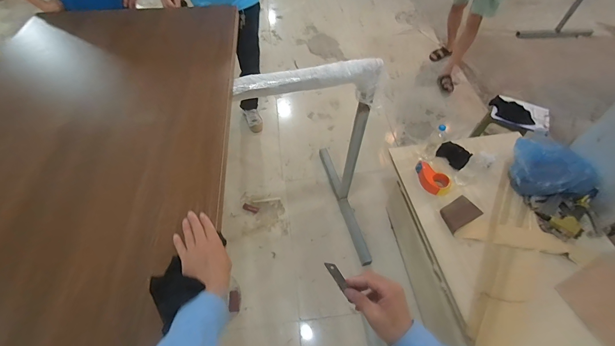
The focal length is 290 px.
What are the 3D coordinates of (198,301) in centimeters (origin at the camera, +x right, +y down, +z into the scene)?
(-17.5, 20.6, 47.1)

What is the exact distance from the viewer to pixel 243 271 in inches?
59.74

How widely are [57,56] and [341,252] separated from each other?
1.462m

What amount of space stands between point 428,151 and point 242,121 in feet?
4.173

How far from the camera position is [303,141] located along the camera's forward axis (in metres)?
2.096

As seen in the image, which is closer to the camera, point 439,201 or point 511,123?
point 439,201

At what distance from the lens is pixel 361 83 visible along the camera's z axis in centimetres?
106.0

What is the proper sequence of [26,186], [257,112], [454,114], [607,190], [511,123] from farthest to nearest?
[454,114] → [257,112] → [511,123] → [607,190] → [26,186]

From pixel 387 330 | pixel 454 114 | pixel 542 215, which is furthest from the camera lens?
pixel 454 114

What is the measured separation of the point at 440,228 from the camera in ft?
4.189

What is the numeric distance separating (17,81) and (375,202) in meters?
1.618

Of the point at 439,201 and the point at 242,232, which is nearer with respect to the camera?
the point at 439,201

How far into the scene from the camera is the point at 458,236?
4.177 feet

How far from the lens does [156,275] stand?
0.530m

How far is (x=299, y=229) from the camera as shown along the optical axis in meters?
1.686

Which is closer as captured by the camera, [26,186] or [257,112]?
[26,186]

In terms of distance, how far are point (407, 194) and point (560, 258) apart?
0.640 metres

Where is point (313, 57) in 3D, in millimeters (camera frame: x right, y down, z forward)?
(56, -1079, 2742)

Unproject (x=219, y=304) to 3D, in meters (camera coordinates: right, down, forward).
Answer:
(-0.148, 0.221, 0.494)

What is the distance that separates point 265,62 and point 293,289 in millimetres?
1877

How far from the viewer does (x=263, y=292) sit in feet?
4.872

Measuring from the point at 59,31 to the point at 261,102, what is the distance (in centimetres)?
131.4

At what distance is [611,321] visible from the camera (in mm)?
1084
